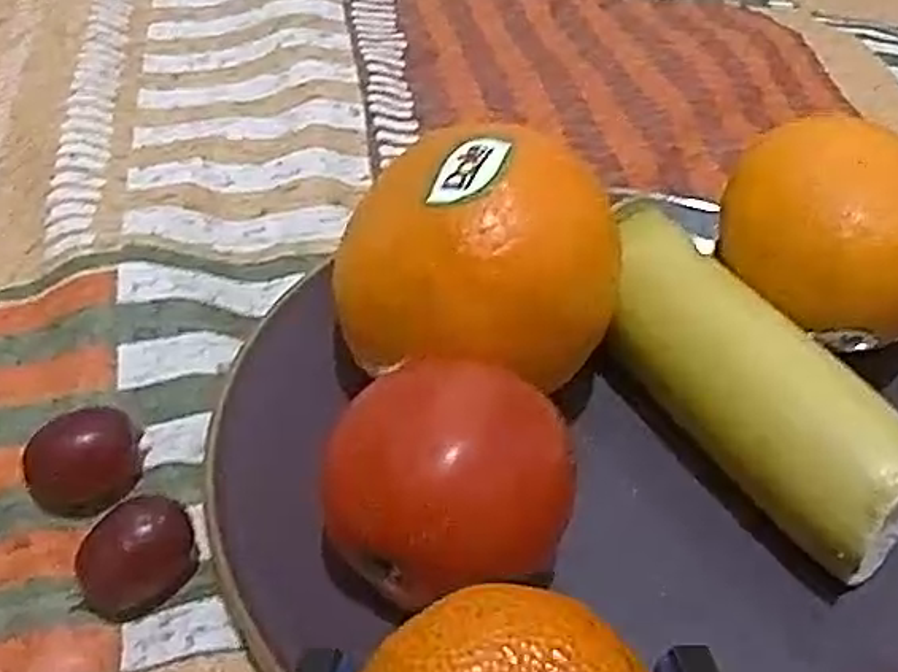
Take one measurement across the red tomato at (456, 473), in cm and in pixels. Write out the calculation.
Actual size ≈ 4.7 cm
Edges: (323, 511), (569, 441)
Size in pixels = sqrt((569 - 323)^2 + (511 - 441)^2) = 256 px
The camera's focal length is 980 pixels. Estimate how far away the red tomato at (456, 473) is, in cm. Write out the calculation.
Depth = focal length * actual size / size in pixels = 980 * 4.7 / 256 = 18.0 cm
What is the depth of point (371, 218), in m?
0.20
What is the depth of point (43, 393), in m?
0.22
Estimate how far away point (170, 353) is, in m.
0.23
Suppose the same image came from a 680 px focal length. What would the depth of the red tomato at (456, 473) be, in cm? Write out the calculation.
Depth = focal length * actual size / size in pixels = 680 * 4.7 / 256 = 12.5 cm
